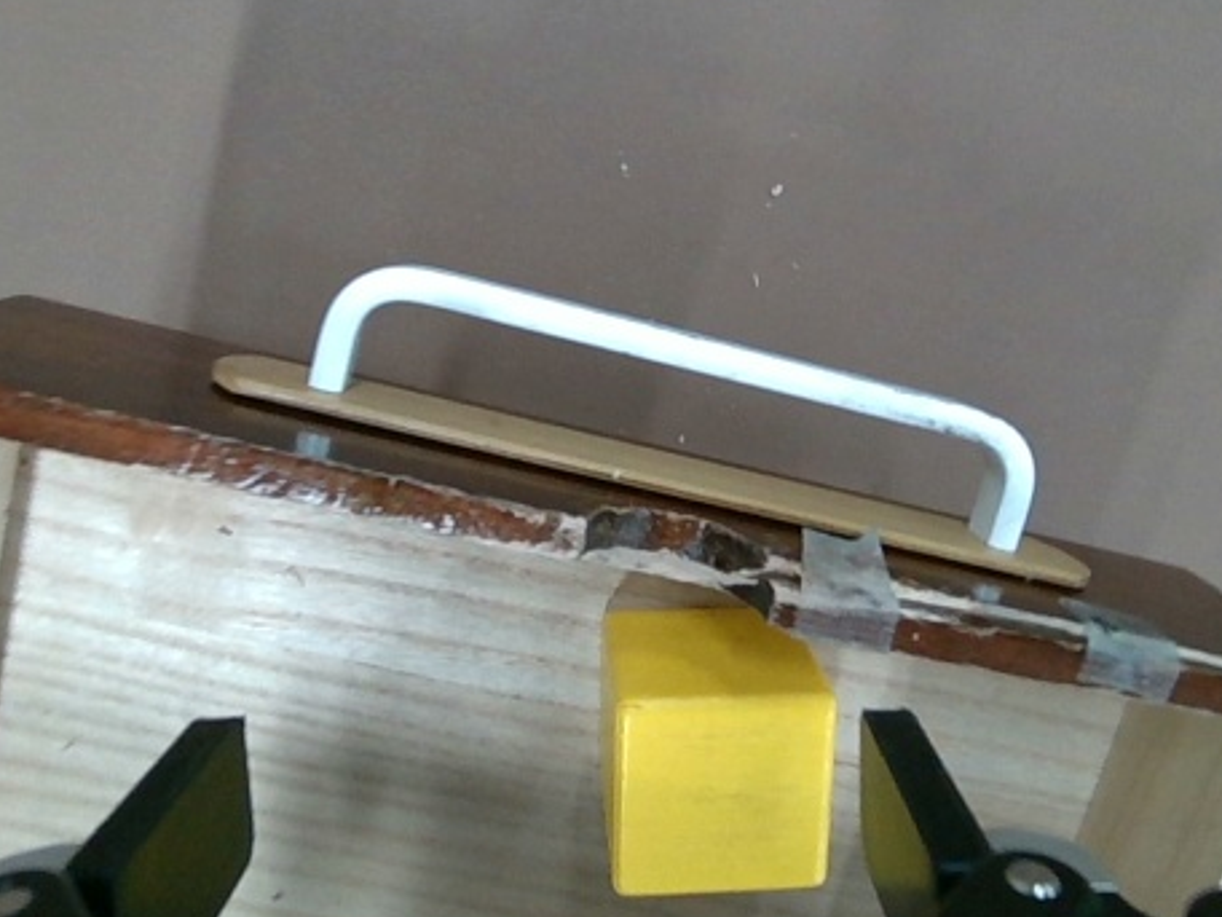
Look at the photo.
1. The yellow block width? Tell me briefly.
Around 1.9in across.
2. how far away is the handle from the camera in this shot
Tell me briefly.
Estimated at 9.3in.
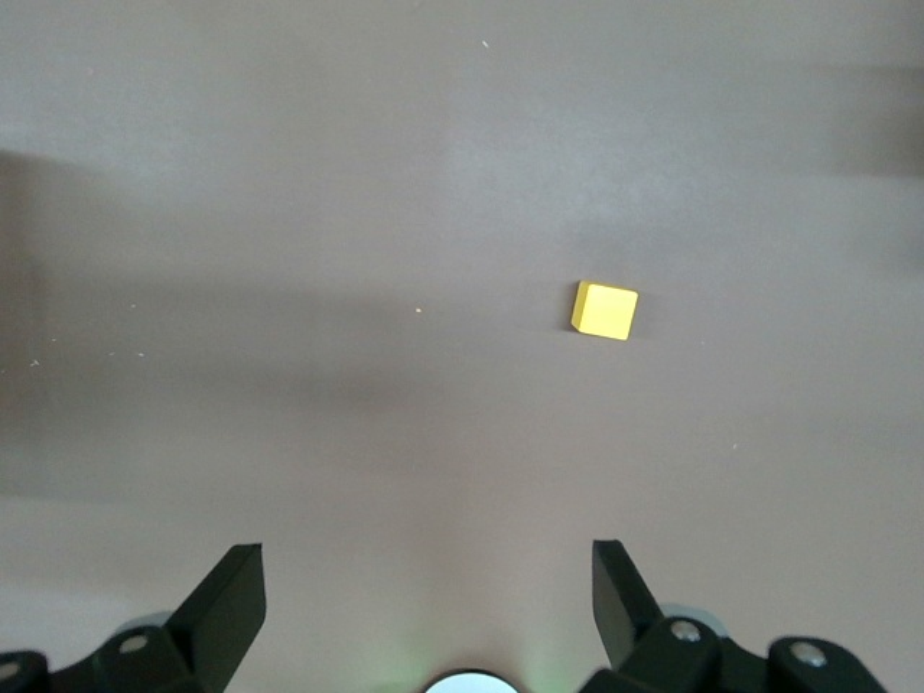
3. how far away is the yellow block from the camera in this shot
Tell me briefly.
Estimated at 21.9in.
